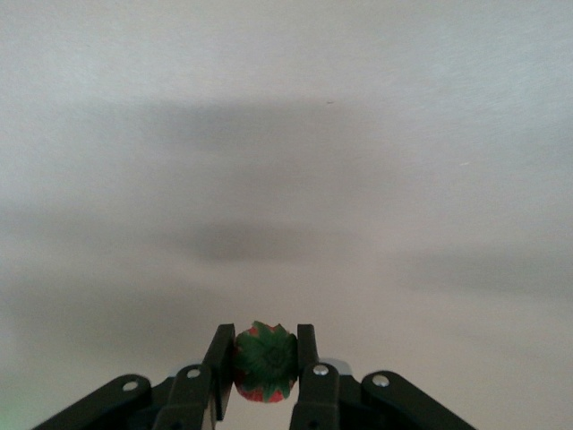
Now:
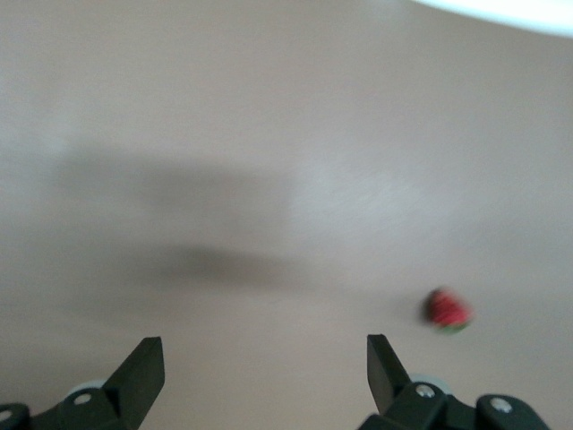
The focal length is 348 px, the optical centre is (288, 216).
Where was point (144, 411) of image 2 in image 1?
on the gripper
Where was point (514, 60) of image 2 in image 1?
out of view
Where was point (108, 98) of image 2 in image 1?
out of view
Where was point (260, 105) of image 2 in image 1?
out of view
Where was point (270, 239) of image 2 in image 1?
out of view
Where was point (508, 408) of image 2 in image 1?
on the gripper
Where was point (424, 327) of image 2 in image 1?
out of view
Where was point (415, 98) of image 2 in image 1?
out of view
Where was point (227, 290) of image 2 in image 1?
out of view
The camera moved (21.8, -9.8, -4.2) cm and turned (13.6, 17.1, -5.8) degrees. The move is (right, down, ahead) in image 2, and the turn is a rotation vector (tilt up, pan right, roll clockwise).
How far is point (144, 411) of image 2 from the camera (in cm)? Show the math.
In image 1: it moves with the camera, so can't triangulate
Estimated depth ≈ 13.1 cm
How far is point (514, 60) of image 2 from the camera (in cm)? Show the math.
In image 1: out of view, so can't triangulate
Estimated depth ≈ 30.8 cm
